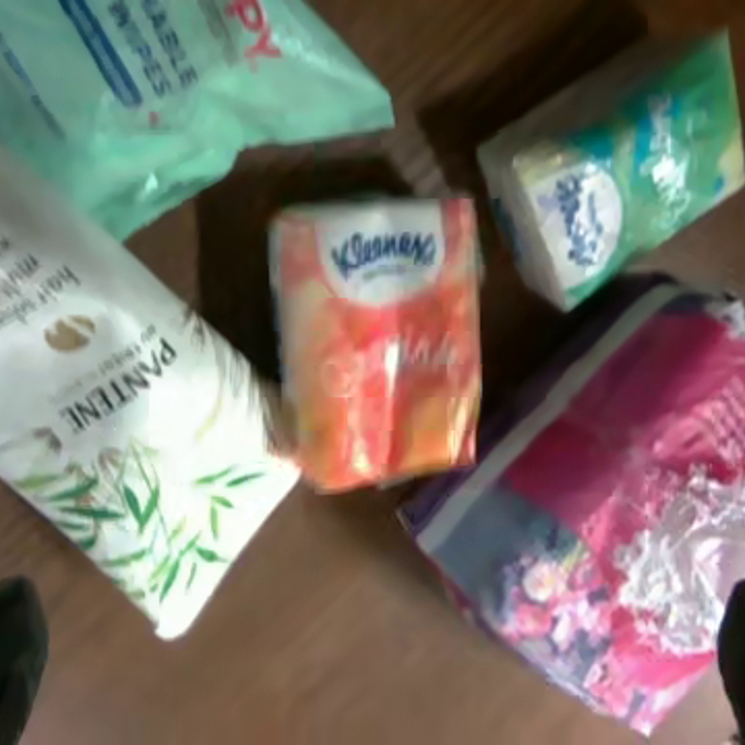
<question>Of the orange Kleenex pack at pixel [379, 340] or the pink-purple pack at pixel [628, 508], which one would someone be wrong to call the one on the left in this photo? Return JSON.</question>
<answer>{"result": "the pink-purple pack"}</answer>
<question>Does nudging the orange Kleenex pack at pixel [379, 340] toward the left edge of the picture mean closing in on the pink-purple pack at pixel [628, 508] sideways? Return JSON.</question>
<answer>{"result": "no"}</answer>
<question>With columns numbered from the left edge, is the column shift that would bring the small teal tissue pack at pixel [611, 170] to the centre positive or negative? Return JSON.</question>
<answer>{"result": "negative"}</answer>
